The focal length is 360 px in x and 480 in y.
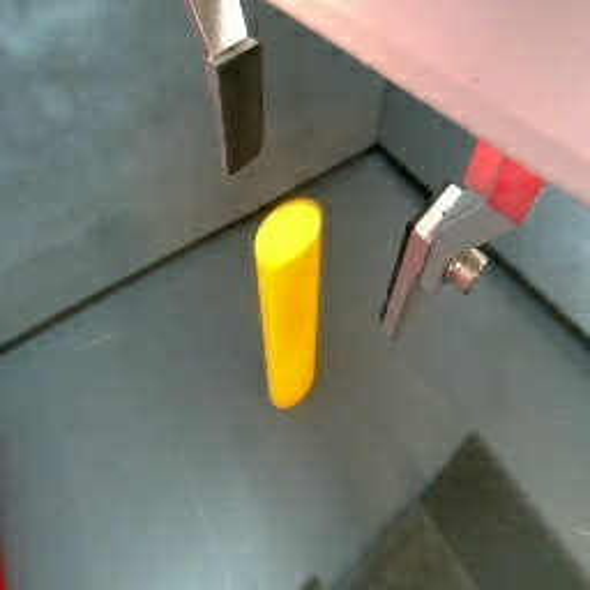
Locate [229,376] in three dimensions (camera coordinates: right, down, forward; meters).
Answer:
(-0.039, 0.039, 0.239)

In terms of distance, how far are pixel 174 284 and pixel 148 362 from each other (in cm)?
5.4

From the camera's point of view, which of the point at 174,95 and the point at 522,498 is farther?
the point at 174,95

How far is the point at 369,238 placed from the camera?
0.299 metres

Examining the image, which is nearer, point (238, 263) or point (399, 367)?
point (399, 367)

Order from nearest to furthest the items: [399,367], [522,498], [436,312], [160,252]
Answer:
[522,498] < [399,367] < [436,312] < [160,252]

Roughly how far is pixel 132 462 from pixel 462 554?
183 millimetres

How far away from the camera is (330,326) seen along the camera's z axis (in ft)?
0.843

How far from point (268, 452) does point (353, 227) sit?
0.161 m

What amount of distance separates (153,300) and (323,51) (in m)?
0.217

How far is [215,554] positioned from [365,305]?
0.156 meters

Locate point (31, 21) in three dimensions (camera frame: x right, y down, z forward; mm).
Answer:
(-174, -140, 242)

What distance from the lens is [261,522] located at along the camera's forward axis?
19.5 centimetres

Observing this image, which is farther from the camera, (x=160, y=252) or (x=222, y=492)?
(x=160, y=252)

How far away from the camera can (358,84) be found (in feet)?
1.091

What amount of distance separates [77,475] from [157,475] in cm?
4.8

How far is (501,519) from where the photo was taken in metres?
0.166

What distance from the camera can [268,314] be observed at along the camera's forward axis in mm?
172

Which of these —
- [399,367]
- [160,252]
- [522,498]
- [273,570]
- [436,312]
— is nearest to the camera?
[522,498]

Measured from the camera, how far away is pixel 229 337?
0.254 meters

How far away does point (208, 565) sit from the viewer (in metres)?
0.185

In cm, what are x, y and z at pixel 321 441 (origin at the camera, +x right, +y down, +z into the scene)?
(2.0, 6.5, 21.6)

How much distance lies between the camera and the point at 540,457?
8.17 inches
